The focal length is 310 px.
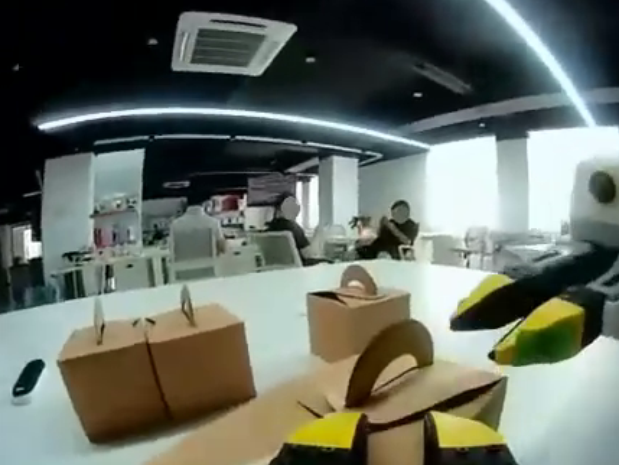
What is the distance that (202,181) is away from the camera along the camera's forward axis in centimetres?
583.0

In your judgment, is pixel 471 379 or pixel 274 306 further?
pixel 274 306

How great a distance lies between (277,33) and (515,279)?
2.513 meters

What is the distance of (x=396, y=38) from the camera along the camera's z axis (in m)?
2.370

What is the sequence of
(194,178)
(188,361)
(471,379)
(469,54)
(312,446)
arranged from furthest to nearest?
(194,178) → (469,54) → (188,361) → (471,379) → (312,446)

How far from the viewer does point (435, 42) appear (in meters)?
2.341

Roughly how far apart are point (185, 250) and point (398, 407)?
2.772m

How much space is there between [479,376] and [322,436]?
101mm

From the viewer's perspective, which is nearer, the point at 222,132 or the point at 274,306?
the point at 274,306

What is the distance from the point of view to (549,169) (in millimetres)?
3255

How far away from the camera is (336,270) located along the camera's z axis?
3.618 feet

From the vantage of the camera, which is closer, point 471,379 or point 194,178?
point 471,379

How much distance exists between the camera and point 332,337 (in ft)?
1.130

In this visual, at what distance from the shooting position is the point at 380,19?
2.116 meters

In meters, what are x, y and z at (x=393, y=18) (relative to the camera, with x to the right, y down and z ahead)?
(0.554, -1.862, 2.072)

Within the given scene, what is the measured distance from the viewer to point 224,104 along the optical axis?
3.697 m

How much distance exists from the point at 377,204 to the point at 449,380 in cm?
601.7

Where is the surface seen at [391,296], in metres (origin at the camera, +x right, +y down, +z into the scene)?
(0.096, 0.076, 0.344)

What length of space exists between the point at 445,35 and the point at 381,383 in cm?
303.2

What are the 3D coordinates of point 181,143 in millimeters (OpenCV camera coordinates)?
(-2338, -1593, 4932)

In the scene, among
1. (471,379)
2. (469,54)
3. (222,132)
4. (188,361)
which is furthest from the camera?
(222,132)

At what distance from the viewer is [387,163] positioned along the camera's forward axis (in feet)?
19.159

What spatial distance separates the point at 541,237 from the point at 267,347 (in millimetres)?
4357
